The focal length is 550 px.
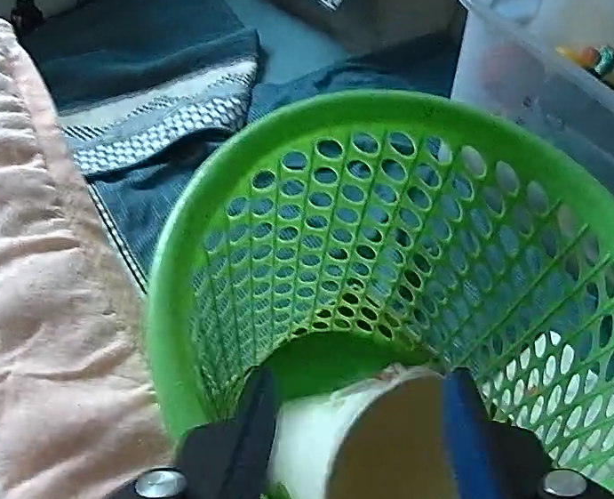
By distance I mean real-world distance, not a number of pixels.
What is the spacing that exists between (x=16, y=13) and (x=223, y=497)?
1052 millimetres

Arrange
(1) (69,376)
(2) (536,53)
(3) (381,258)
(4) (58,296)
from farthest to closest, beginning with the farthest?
(2) (536,53), (3) (381,258), (4) (58,296), (1) (69,376)

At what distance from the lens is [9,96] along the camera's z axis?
1.000ft

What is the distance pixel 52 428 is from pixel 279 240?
192 mm

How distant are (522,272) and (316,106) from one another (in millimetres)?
178

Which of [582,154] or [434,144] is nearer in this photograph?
[434,144]

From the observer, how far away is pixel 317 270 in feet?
1.30

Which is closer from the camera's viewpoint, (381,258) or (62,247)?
(62,247)

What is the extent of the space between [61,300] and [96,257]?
32 mm

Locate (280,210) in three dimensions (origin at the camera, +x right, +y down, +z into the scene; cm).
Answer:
(-1.6, -2.3, 32.2)

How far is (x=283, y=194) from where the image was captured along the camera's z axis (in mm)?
311

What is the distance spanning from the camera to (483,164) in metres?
0.32

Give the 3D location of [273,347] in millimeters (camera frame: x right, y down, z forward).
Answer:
(-28, 79, 438)

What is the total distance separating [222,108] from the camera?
2.380 ft

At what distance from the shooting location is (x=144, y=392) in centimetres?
19.8

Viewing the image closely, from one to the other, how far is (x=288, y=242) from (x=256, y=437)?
254 millimetres

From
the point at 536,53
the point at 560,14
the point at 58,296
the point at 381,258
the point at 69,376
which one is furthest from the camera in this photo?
the point at 560,14

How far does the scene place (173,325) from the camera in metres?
0.20

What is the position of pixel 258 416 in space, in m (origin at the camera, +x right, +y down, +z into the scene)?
(-0.010, 0.033, 0.106)

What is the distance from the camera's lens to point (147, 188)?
2.159ft

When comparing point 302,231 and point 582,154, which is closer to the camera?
point 302,231

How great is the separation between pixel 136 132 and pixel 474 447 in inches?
27.65

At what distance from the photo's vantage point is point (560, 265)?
12.65 inches
